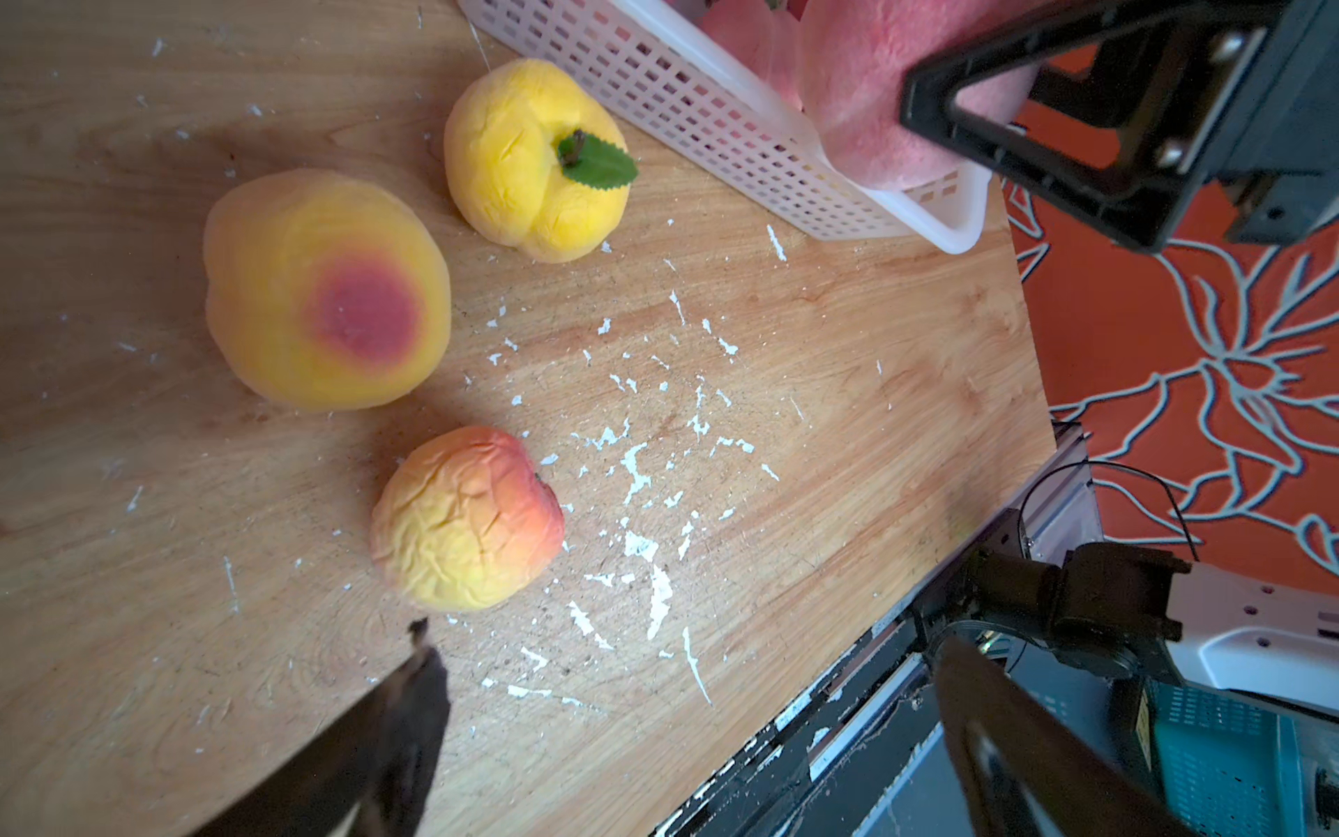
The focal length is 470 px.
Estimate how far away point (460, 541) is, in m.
0.168
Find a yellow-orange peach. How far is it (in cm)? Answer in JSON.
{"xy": [467, 515], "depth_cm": 17.0}
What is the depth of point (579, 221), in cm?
20.7
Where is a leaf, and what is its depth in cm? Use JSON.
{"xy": [597, 164], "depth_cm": 19.1}
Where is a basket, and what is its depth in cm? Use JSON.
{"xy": [644, 33], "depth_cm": 18.3}
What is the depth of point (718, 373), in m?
0.312
